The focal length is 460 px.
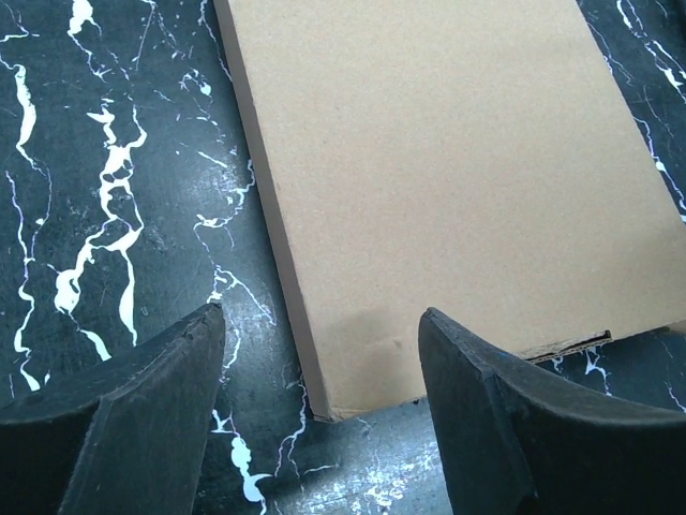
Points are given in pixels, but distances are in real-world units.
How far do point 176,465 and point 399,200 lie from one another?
0.127 metres

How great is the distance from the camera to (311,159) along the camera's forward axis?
18.7 cm

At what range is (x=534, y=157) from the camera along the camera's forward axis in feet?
0.690

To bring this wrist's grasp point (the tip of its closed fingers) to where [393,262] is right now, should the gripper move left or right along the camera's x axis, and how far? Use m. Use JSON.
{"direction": "right", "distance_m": 0.027}

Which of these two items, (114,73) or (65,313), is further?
(114,73)

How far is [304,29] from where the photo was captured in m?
0.206

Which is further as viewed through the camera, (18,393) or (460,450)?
(18,393)

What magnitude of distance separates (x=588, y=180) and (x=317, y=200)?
0.412 ft

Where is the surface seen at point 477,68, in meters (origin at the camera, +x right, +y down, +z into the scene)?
(0.063, -0.089, 0.219)

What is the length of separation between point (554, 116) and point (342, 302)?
0.138 metres

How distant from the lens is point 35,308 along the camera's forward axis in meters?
0.207

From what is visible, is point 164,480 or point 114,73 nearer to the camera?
point 164,480

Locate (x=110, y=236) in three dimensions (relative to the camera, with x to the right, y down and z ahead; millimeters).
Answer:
(-114, -10, 224)

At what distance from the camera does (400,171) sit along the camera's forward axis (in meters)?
0.194

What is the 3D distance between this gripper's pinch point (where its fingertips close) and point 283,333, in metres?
0.083

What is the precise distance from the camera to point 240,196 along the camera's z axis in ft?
0.800

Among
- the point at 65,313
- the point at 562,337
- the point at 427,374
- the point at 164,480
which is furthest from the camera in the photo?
the point at 65,313

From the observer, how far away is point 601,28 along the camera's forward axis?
34.2 centimetres

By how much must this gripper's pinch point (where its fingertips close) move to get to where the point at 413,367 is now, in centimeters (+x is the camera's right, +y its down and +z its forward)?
(3.3, 2.1, 2.1)

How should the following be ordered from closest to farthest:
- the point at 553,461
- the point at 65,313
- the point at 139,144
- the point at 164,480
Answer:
the point at 553,461 → the point at 164,480 → the point at 65,313 → the point at 139,144

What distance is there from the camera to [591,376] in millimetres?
254

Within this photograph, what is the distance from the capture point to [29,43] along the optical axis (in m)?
0.246

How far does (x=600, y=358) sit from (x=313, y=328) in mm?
181

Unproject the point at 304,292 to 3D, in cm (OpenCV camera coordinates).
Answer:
(-1.4, 1.3, 17.0)

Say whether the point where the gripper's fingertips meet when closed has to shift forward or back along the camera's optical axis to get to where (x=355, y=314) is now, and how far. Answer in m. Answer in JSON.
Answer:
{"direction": "forward", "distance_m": 0.023}

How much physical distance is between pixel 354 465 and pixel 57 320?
153mm

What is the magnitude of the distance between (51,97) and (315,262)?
0.591ft
